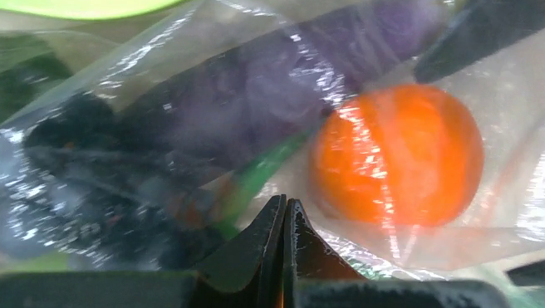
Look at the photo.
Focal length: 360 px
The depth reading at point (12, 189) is 12cm.
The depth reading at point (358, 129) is 15cm.
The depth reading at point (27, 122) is 12cm.
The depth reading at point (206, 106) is 14cm.
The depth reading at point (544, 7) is 13cm.
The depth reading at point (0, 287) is 3cm.
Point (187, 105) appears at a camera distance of 14cm.
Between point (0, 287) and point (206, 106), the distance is 11cm.
